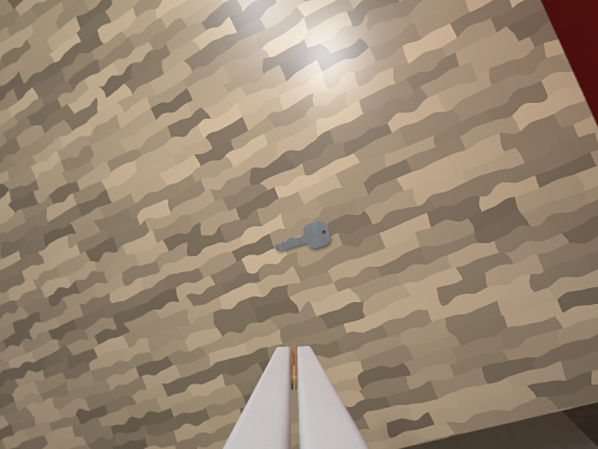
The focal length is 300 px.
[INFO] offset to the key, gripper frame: Right 1 in / up 2 in / forward 5 in.
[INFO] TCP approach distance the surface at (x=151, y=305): 7 in.
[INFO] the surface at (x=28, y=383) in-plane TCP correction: Left 13 in / down 6 in.
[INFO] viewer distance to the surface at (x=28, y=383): 14 in.
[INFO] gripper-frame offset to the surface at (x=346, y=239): Right 2 in / up 2 in / forward 5 in.
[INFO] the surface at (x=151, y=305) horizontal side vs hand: Left.
